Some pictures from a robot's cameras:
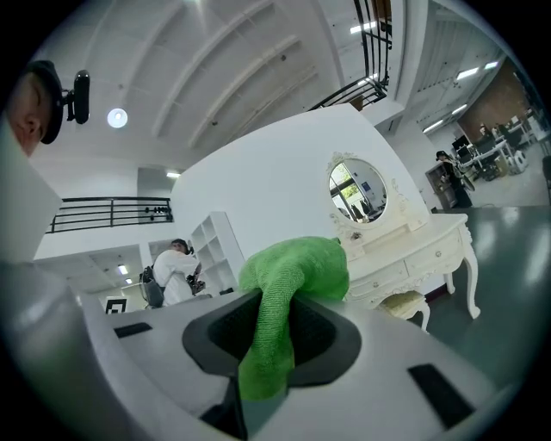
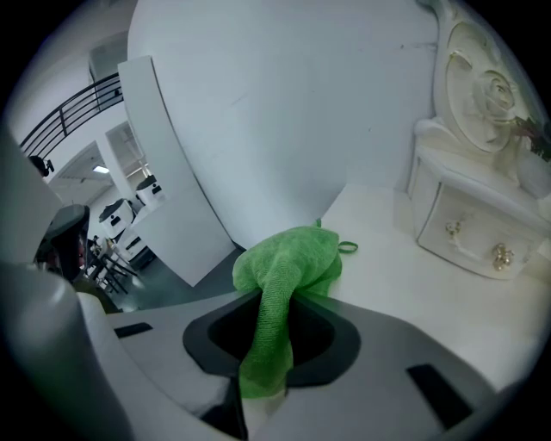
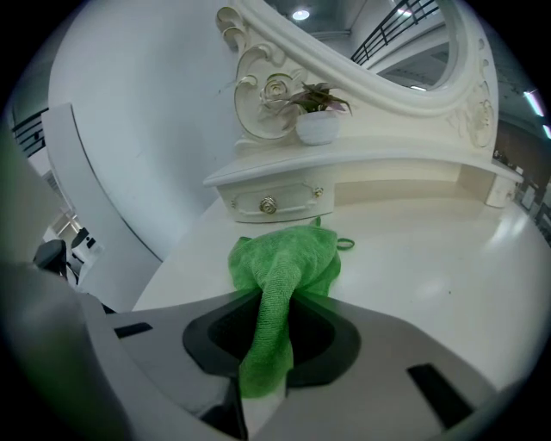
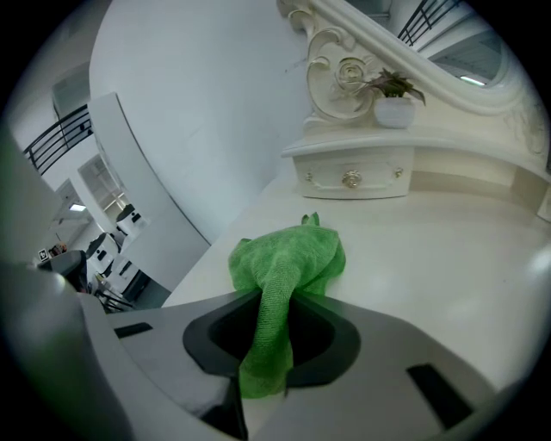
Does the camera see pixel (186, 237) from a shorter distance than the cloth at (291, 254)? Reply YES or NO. NO
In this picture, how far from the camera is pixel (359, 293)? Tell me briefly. The camera's distance to pixel (359, 293) comes out to 3.8 in.
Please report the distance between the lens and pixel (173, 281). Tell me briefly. The picture puts pixel (173, 281) at a depth of 37.7 in.
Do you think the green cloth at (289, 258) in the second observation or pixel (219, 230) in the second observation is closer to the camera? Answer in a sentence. From the camera's viewpoint, the closer of the green cloth at (289, 258) in the second observation and pixel (219, 230) in the second observation is the green cloth at (289, 258) in the second observation.
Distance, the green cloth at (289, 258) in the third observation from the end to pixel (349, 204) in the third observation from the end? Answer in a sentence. Between the green cloth at (289, 258) in the third observation from the end and pixel (349, 204) in the third observation from the end, the distance is 6.2 in.
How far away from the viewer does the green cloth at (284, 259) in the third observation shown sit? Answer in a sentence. By my estimate, the green cloth at (284, 259) in the third observation shown is 4.2 in from the camera.
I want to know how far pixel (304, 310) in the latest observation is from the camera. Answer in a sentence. The depth of pixel (304, 310) in the latest observation is 2.9 in.
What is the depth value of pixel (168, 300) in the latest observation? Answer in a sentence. The z-distance from the camera to pixel (168, 300) in the latest observation is 6.0 in.
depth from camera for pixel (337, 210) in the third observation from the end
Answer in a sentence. Pixel (337, 210) in the third observation from the end lies at roughly 7.7 in from the camera.
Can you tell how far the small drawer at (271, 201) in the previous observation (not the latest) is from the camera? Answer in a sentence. The camera is separated from the small drawer at (271, 201) in the previous observation (not the latest) by 6.6 in.
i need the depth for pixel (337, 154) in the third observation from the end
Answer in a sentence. Looking through the camera, pixel (337, 154) in the third observation from the end is about 9.1 in away.
